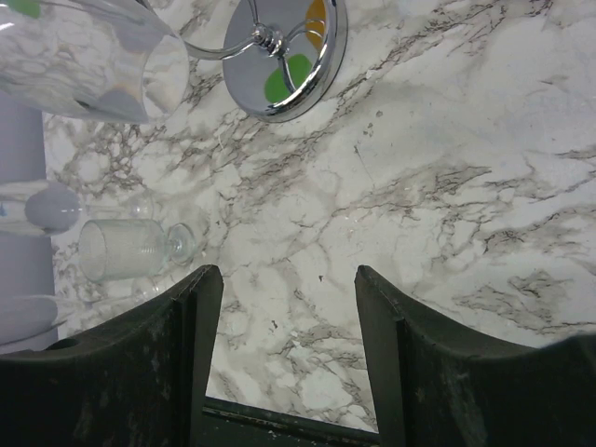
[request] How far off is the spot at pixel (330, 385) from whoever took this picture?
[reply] Approximately 34.3 cm.
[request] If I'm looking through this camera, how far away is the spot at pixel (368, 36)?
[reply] 31.4 cm or so.
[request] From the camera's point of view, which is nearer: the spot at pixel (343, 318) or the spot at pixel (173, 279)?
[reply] The spot at pixel (343, 318) is the nearer one.
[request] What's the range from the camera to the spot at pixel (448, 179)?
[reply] The spot at pixel (448, 179) sits about 27.7 cm away.
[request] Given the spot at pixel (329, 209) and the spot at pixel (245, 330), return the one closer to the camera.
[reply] The spot at pixel (329, 209), I think.
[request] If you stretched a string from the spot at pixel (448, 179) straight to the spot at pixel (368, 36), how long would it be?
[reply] Roughly 14.4 cm in a straight line.
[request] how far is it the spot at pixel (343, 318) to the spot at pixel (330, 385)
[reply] Approximately 6.7 cm.
